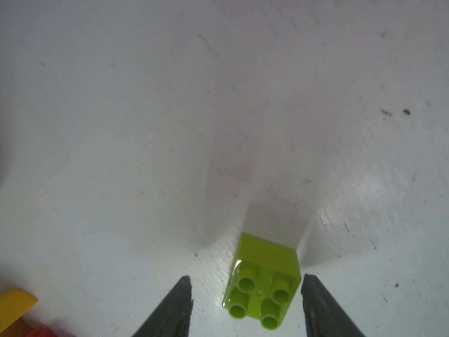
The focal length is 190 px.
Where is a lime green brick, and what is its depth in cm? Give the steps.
Position in the image: (264, 281)
Edges: (230, 272), (294, 293)
Apparent size = √((294 - 230)² + (293 - 272)²) = 67 px
Real size ≈ 3.0 cm
Distance from the camera = focal length × real size / apparent size = 190 × 3.0 / 67 = 8.5 cm
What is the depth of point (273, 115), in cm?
8.2
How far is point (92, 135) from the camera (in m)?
0.096
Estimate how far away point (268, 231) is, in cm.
9.9
